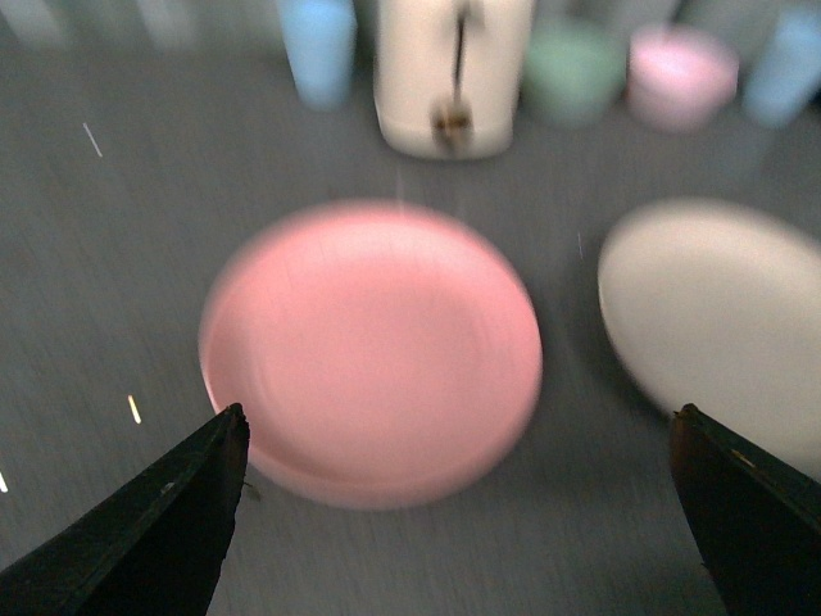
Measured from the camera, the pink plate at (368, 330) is 38.9 cm away.
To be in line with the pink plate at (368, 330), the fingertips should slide 4.0 cm to the left.
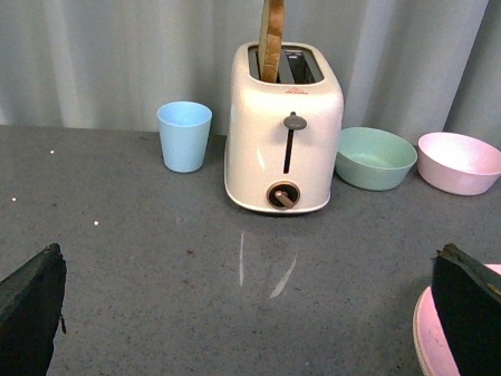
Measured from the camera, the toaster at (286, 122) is 47.1 cm away.
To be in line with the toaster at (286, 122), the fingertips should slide 7.5 cm to the right.
